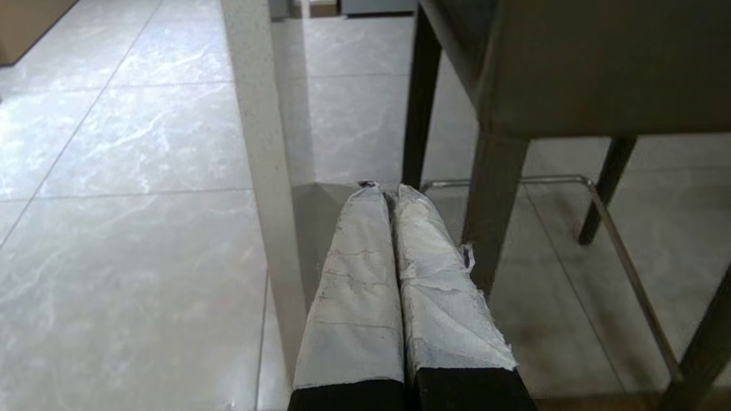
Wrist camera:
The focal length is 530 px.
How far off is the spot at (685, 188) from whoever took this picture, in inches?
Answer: 51.1 in
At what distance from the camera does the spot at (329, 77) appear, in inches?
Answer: 70.0 in
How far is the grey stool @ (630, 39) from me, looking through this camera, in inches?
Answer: 16.4 in
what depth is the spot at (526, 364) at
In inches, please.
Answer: 35.8 in
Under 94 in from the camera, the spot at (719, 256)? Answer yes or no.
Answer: yes
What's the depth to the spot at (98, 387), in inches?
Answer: 33.6 in
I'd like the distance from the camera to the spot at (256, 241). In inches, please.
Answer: 45.0 in
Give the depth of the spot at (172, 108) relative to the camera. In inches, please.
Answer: 63.5 in
